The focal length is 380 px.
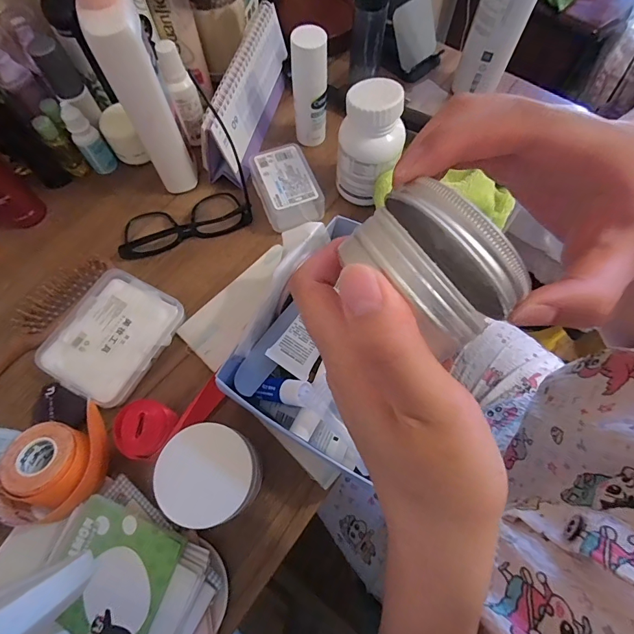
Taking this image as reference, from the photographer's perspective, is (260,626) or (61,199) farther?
(260,626)

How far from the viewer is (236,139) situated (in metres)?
0.421

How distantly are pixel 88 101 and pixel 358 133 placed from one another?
303 millimetres

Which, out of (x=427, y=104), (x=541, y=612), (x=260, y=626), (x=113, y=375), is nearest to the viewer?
(x=541, y=612)

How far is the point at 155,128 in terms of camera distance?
0.372 metres

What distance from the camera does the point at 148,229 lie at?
0.418 m

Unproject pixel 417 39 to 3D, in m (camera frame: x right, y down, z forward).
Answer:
(0.134, -0.371, 0.512)

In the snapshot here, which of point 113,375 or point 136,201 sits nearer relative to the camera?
point 113,375

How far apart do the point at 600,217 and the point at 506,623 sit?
8.01 inches

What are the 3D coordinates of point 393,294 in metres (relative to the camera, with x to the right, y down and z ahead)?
(0.026, -0.007, 0.127)

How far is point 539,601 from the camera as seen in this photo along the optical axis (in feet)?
0.659

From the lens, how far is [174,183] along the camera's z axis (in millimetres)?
434

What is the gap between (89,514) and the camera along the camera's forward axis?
28.8 cm

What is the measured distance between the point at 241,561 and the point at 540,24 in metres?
1.358

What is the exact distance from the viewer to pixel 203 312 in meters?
0.378

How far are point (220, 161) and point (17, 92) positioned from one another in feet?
0.713

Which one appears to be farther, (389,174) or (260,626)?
(260,626)

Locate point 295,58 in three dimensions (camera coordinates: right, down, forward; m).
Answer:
(-0.021, -0.256, 0.380)

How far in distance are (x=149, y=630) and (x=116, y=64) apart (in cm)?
43.0

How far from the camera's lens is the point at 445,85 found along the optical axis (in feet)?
1.710

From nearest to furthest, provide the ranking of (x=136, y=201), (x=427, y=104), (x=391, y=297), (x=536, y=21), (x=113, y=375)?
(x=391, y=297)
(x=113, y=375)
(x=136, y=201)
(x=427, y=104)
(x=536, y=21)

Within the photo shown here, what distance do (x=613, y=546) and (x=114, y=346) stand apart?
1.234 feet

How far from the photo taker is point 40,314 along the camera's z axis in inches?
14.16
